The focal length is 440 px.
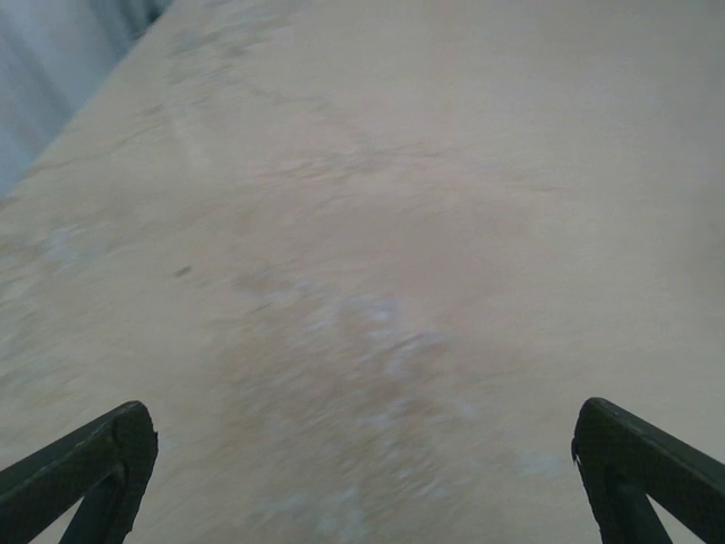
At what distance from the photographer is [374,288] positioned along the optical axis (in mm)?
190

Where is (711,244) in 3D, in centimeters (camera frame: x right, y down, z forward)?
(15.3, -1.1, 18.8)

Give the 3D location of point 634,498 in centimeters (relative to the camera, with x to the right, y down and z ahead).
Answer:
(5.0, 4.1, 7.9)

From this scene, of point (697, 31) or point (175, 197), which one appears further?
point (697, 31)

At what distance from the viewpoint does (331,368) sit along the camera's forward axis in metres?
0.169

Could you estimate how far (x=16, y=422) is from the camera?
0.544 ft

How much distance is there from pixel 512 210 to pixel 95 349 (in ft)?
0.641

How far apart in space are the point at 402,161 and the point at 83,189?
0.180 metres

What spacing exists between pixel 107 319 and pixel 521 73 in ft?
0.903

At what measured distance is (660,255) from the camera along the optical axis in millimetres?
187

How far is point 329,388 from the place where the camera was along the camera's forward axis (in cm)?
16.4

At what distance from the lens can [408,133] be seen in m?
0.253

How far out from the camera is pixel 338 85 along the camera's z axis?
289 mm

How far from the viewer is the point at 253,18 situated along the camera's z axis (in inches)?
14.17

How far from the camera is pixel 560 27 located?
311mm

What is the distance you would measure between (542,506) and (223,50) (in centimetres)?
34.7

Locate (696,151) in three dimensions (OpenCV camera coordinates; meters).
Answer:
(0.173, -0.060, 0.223)

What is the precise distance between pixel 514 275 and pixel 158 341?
15.2 cm

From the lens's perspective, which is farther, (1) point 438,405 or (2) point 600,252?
(2) point 600,252

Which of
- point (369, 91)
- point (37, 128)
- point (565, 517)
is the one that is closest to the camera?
point (565, 517)

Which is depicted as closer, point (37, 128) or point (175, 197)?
point (175, 197)

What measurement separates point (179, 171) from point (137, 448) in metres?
0.190

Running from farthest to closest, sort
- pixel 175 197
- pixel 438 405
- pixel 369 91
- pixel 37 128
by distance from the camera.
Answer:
1. pixel 37 128
2. pixel 369 91
3. pixel 175 197
4. pixel 438 405
